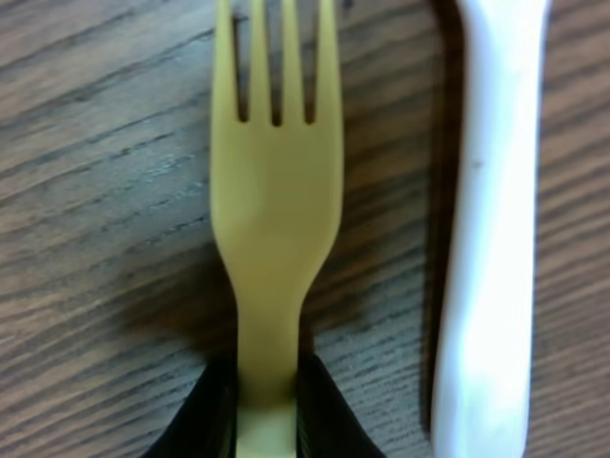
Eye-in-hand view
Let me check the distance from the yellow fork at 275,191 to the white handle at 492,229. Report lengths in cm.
About 4.4 cm.

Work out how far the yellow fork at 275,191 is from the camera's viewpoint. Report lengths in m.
The depth is 0.082 m.

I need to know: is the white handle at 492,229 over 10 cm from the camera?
No.

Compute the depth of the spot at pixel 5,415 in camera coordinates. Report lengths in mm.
94 mm from the camera.

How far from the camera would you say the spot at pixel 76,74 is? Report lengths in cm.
The camera is 7.5 cm from the spot at pixel 76,74.

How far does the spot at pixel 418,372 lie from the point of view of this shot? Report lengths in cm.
Looks like 10.2 cm.

